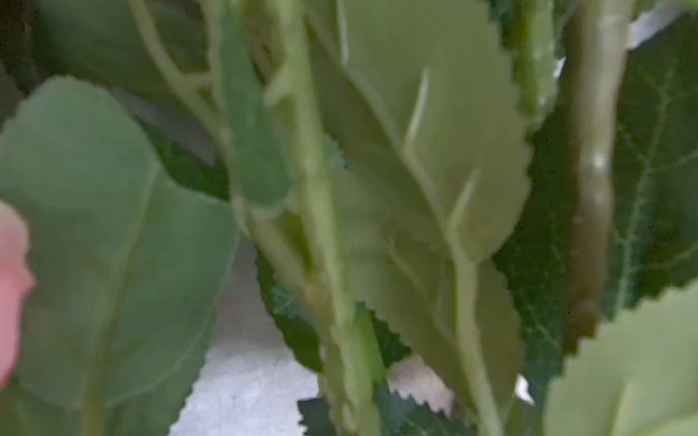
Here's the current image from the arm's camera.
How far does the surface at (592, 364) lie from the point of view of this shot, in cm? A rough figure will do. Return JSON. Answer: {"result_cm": 7}
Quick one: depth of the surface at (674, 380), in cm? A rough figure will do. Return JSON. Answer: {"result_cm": 7}
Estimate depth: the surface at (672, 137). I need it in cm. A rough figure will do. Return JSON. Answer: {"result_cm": 9}
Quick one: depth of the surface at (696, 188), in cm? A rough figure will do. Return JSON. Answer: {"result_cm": 9}
